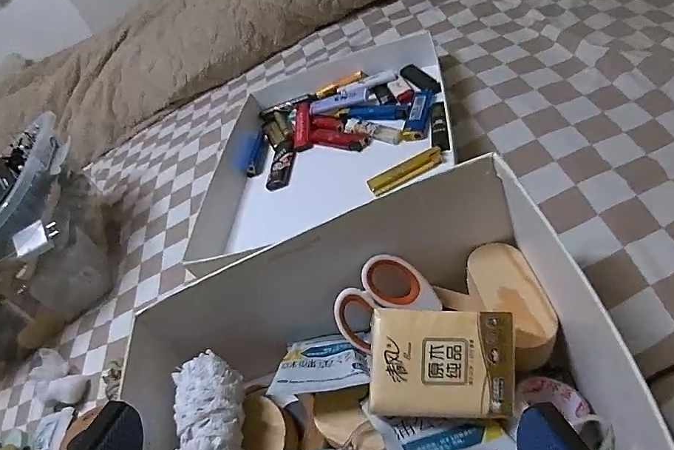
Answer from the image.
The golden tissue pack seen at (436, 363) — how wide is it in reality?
71 mm

